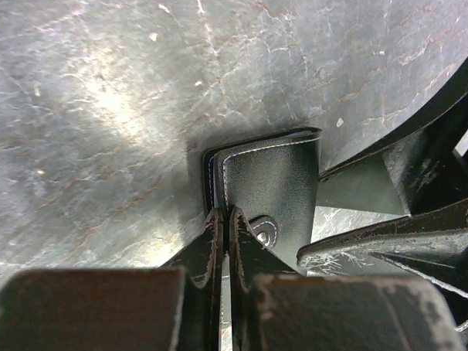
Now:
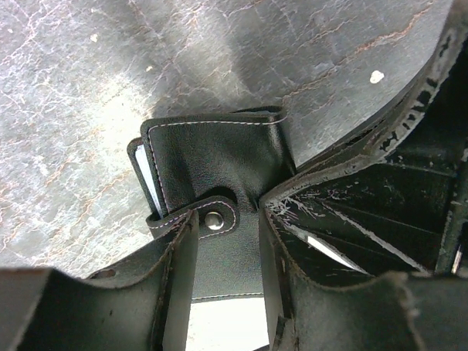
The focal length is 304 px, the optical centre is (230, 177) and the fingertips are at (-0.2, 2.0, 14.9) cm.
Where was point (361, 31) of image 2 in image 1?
[340, 87]
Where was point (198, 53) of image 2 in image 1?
[241, 78]
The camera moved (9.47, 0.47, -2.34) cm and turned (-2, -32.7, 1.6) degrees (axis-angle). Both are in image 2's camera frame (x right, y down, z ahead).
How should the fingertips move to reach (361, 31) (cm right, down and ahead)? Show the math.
Match in image 1: (340, 87)
Lens distortion: small
Without the rotation = (340, 87) rotated by (2, 32.7, -1.6) degrees = (627, 14)
Parallax in x = 627 - 361 = 266 px
Pixels from centre = 627 - 230 = 397 px
Depth = (focal length * move right - pixels from centre * move ahead) / parallax = (304 * 9.47 - 397 * (-2.34)) / 266 = (2878.88 - (-928.98)) / 266 = 3807.86 / 266 = 14.3 cm
Right of the camera = (x - centre x) * depth / focal length = (361 - 230) * 14.3 / 304 = 6.2 cm
Down from the camera = (y - centre y) * depth / focal length = (31 - 177) * 14.3 / 304 = -6.9 cm
Offset = (right, down, depth) - fingertips = (6.2, -6.9, 14.3) - (-0.2, 2.0, 14.9) = (6.4, -8.9, -0.6) cm
Would the fingertips close on that exact spot? no
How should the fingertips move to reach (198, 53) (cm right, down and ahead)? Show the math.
Match in image 1: (241, 78)
Lens distortion: small
Without the rotation = (241, 78) rotated by (2, 32.7, -1.6) degrees = (439, 40)
Parallax in x = 439 - 198 = 241 px
Pixels from centre = 439 - 230 = 209 px
Depth = (focal length * move right - pixels from centre * move ahead) / parallax = (304 * 9.47 - 209 * (-2.34)) / 241 = (2878.88 - (-489.06)) / 241 = 3367.94 / 241 = 14.0 cm
Right of the camera = (x - centre x) * depth / focal length = (198 - 230) * 14.0 / 304 = -1.5 cm
Down from the camera = (y - centre y) * depth / focal length = (53 - 177) * 14.0 / 304 = -5.7 cm
Offset = (right, down, depth) - fingertips = (-1.5, -5.7, 14.0) - (-0.2, 2.0, 14.9) = (-1.3, -7.7, -0.9) cm
Would the fingertips close on that exact spot? no
